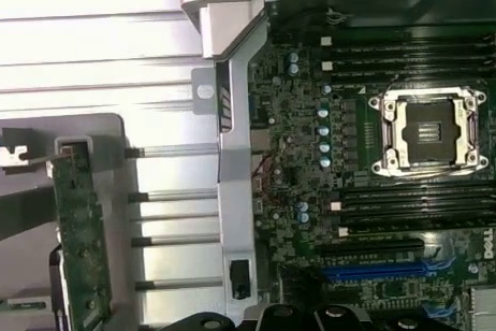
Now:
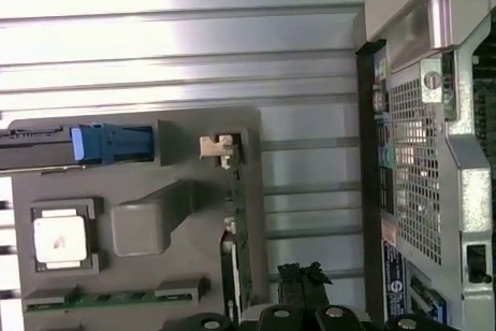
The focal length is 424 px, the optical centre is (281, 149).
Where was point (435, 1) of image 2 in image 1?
[201, 10]
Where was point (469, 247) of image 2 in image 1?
[232, 262]
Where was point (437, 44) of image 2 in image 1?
[204, 54]
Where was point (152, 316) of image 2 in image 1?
[15, 324]
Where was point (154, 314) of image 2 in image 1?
[16, 322]
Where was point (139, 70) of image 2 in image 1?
[1, 77]
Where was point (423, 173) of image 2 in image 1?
hidden
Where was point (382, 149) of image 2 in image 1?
hidden
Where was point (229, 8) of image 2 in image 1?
[91, 14]
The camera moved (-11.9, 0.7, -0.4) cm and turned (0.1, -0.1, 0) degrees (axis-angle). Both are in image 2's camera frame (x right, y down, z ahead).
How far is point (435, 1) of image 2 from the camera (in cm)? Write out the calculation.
Match in image 1: (201, 10)
Lens distortion: small
Without the rotation = (201, 10) rotated by (-0.1, 0.1, 0) degrees = (202, 11)
Disparity in x = 202 - 435 = -233 px
Pixels from centre = 202 - 281 = -79 px
Depth = (focal length * move right - pixels from centre * move ahead) / disparity = (424 * (-11.9) - (-79) * (-0.4)) / (-233) = (-5045.6 - 31.6) / (-233) = -5077.2 / (-233) = 21.8 cm
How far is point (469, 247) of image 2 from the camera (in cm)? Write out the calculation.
Match in image 1: (232, 262)
Lens distortion: small
Without the rotation = (232, 262) rotated by (-0.1, 0.1, 0) degrees = (233, 263)
Disparity in x = 233 - 469 = -236 px
Pixels from centre = 233 - 281 = -48 px
Depth = (focal length * move right - pixels from centre * move ahead) / disparity = (424 * (-11.9) - (-48) * (-0.4)) / (-236) = (-5045.6 - 19.2) / (-236) = -5064.8 / (-236) = 21.5 cm
